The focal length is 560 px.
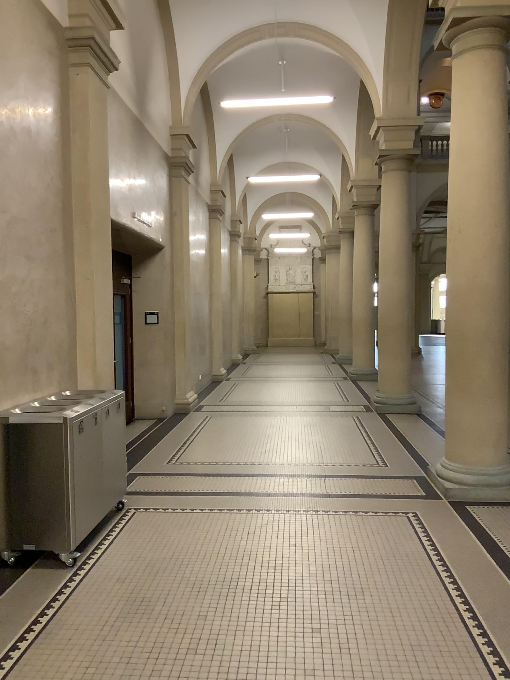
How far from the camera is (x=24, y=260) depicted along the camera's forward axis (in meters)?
4.24

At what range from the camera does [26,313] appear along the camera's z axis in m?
4.29

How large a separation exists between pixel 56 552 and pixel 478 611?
2.64 m

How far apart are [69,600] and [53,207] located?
3.15 meters

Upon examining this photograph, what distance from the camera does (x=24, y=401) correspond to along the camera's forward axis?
4.24 m

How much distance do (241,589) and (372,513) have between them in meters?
1.56

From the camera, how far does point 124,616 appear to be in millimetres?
3074

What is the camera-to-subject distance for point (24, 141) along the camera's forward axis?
4.17 m

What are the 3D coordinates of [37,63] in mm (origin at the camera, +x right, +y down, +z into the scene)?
(-1685, -2090, 4395)

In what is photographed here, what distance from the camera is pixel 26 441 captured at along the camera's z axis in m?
3.72

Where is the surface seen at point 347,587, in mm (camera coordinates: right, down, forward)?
(558, 1511, 3355)

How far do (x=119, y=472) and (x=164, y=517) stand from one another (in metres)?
0.51

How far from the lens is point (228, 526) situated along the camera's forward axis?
170 inches

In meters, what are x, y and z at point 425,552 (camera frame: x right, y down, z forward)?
(1.15, 1.47, 3.79)

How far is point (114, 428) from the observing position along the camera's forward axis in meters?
4.39

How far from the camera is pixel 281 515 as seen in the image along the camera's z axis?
452 cm
